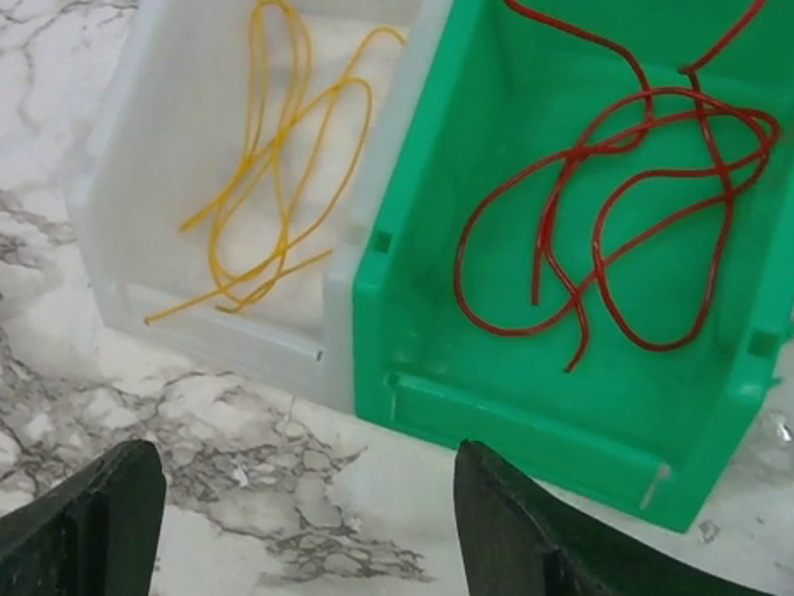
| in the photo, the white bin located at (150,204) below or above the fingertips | above |
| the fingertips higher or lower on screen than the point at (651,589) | higher |
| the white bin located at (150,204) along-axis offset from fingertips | 17.0 cm |
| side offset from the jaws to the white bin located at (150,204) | left by 7.0 cm |
